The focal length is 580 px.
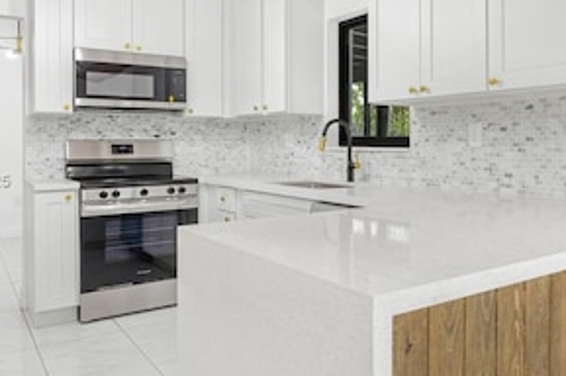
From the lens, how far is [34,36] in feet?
13.3

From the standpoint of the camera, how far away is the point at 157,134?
15.7 feet

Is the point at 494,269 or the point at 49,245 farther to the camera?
the point at 49,245

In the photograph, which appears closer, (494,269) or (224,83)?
(494,269)

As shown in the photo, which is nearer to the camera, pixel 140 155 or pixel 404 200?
pixel 404 200

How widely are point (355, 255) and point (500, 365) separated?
0.56 metres

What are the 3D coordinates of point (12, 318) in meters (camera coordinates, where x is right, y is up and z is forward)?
(-1.73, -0.85, 4.18)

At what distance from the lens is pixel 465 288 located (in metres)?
1.02

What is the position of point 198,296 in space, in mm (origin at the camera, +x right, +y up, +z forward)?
(-209, -286, 1590)

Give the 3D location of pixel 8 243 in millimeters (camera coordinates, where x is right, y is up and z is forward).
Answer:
(-3024, -627, 7217)

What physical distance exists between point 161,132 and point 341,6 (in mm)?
1832

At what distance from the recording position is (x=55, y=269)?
3874 mm

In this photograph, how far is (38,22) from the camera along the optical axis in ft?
13.1

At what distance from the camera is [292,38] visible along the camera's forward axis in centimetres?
388

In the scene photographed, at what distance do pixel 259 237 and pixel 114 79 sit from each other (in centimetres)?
303

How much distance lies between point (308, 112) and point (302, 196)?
43.2 inches

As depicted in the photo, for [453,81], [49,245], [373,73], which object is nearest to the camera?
[453,81]

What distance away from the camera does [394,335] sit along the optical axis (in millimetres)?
1212

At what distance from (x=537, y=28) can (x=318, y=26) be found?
2192 mm

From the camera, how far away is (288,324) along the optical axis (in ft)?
3.87

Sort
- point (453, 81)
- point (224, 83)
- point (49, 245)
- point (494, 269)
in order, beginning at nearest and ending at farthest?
point (494, 269) < point (453, 81) < point (49, 245) < point (224, 83)

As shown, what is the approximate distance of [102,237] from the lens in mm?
3956

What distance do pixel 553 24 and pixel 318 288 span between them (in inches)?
55.3
